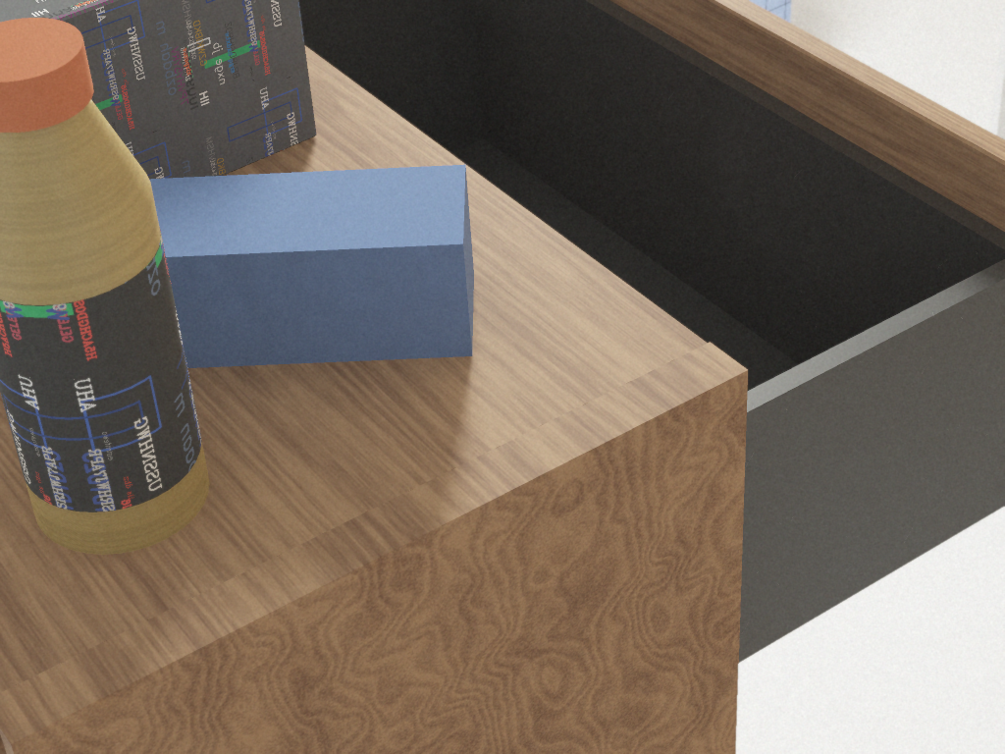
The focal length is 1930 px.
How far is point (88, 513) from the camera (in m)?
0.497
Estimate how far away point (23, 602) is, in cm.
49.4
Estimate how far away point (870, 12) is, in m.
3.669
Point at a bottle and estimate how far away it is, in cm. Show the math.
Position in the image: (87, 312)
Edges: (22, 18), (127, 551)
Span in pixels = √((127 - 22)² + (551 - 18)²) = 543 px
Real span ≈ 14.1 cm
Depth = focal length × real span / span in pixels = 1930 × 14.1 / 543 = 50.1 cm
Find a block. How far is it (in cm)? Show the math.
Position in the image: (320, 265)
Edges: (309, 172), (317, 362)
Span in pixels = √((317 - 309)² + (362 - 172)²) = 190 px
Real span ≈ 5.7 cm
Depth = focal length × real span / span in pixels = 1930 × 5.7 / 190 = 57.9 cm
